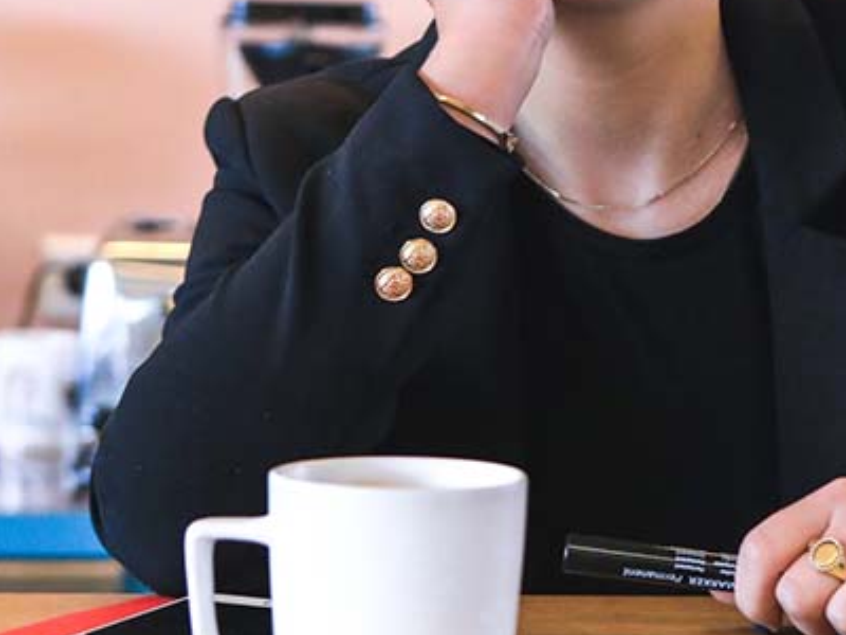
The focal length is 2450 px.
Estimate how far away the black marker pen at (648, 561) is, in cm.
116.2
